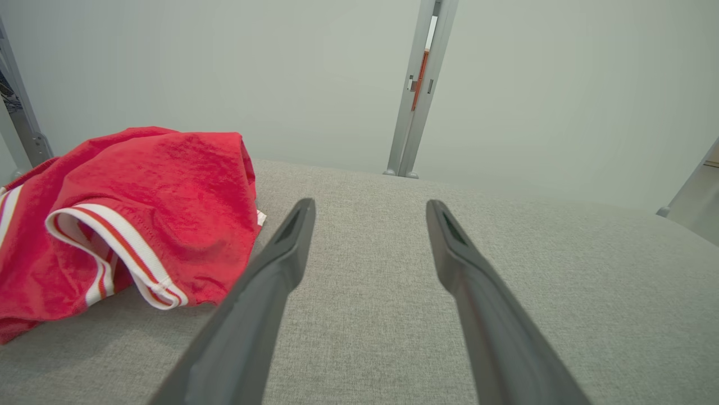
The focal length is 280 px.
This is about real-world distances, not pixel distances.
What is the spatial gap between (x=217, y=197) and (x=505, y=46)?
723mm

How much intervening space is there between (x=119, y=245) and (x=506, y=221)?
41.3 centimetres

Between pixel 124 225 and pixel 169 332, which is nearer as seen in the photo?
pixel 124 225

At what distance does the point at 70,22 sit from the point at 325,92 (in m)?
0.595

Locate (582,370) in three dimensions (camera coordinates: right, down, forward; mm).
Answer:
(178, 142, 209)

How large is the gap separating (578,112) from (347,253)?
0.813 meters

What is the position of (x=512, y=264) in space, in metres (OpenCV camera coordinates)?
(0.170, 0.080, 0.301)

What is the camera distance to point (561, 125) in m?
0.753

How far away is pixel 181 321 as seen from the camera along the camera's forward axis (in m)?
0.201

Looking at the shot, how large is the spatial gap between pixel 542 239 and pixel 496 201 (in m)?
0.102

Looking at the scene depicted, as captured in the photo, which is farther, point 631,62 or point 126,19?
point 631,62

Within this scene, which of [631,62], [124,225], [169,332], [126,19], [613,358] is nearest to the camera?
[124,225]

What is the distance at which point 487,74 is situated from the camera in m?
0.678

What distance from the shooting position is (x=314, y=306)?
0.744 ft

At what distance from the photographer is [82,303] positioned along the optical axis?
159 mm

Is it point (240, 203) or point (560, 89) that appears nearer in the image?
point (240, 203)

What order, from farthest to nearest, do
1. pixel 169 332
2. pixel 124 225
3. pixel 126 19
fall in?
pixel 126 19, pixel 169 332, pixel 124 225

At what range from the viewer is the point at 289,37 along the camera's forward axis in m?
0.622

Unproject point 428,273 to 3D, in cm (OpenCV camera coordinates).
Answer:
(6.9, 8.1, 27.3)

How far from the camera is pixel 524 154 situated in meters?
0.792

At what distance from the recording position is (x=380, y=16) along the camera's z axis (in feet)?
1.996

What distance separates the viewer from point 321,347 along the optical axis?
199mm

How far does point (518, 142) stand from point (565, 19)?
0.305 meters
